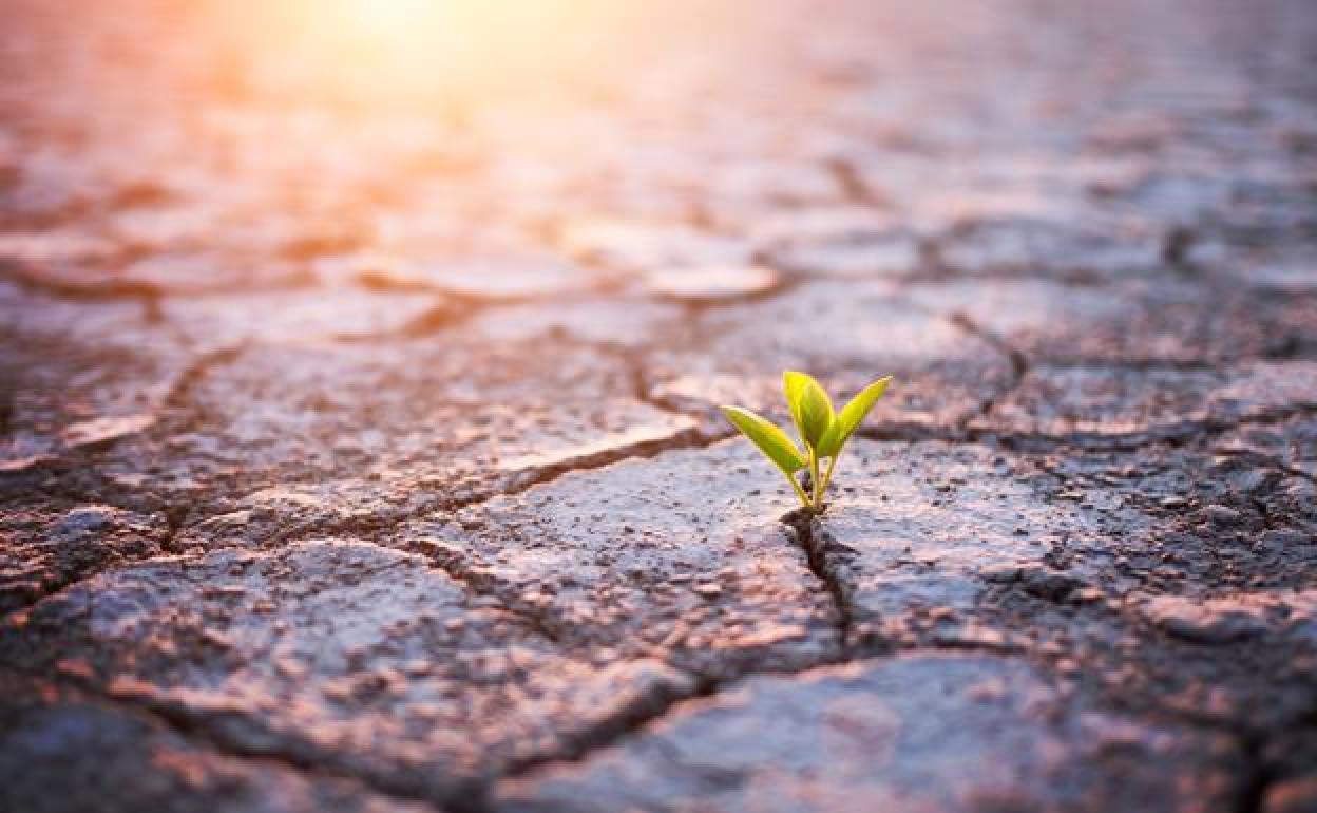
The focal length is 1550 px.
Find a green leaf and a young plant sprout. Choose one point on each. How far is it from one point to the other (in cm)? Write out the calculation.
Green leaf: at (766, 439), depth ~ 50.1 cm
Young plant sprout: at (810, 430), depth ~ 50.7 cm
Difference in the image plane ~ 1.5 cm
Depth difference = 50.7 - 50.1 = 0.6 cm
Distance = sqrt(difference in the image plane**2 + depth difference**2) = sqrt(1.5**2 + 0.6**2) = 1.6 cm
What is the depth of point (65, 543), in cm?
50.4
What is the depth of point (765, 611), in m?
0.466
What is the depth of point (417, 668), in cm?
44.4
